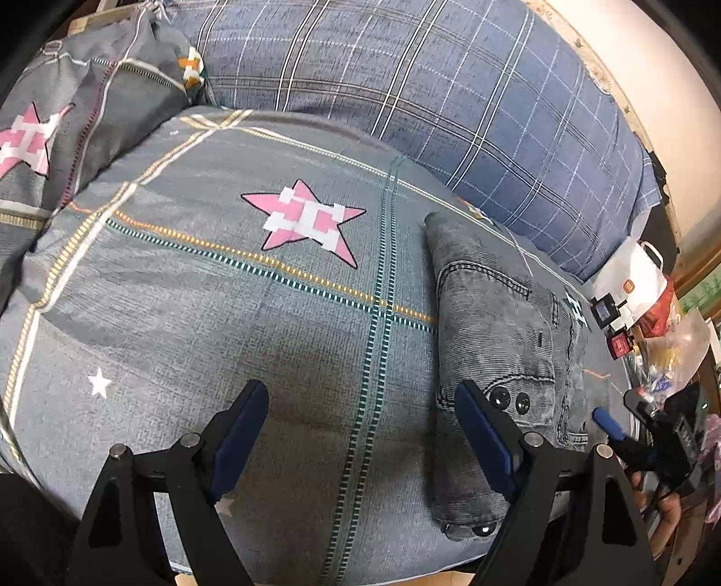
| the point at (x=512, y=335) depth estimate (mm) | 164 |
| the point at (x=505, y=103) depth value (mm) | 318 |
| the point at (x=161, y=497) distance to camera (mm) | 90 |
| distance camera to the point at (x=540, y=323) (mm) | 181 |
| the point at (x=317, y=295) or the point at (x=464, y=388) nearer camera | point at (x=464, y=388) |
